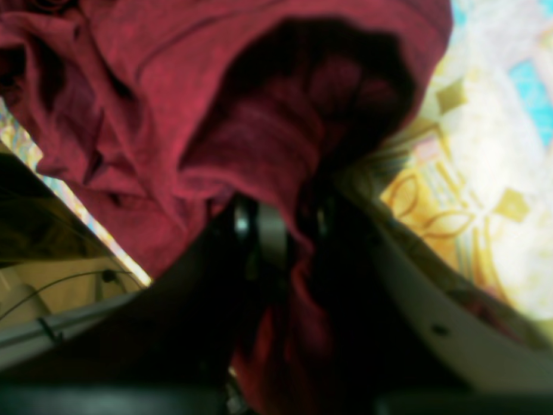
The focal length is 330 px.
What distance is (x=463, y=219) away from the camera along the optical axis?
0.09 metres

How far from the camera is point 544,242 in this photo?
0.256 ft

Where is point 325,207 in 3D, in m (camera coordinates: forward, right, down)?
(0.095, 0.014, 0.000)

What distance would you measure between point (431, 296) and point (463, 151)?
0.05 m

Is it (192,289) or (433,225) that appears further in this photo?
(433,225)

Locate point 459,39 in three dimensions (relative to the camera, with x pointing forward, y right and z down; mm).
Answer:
(86, 49, -46)

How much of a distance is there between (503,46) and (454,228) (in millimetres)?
48

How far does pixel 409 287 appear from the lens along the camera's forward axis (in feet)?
0.21

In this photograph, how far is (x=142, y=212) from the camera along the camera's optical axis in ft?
0.57

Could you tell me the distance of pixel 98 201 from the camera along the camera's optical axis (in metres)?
0.18

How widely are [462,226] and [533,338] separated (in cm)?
3.3

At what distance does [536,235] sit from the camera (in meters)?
0.08

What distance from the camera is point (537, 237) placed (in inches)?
3.09

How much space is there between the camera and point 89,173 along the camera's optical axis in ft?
0.58

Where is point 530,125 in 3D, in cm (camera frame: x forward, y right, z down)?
(7.8, 6.3, -2.0)

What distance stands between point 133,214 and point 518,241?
16.6 cm

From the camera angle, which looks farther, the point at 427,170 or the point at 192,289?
the point at 427,170

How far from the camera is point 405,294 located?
0.06 m

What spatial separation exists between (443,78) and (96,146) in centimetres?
16.3

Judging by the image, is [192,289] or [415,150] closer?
[192,289]

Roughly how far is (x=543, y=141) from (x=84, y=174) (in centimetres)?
19.2
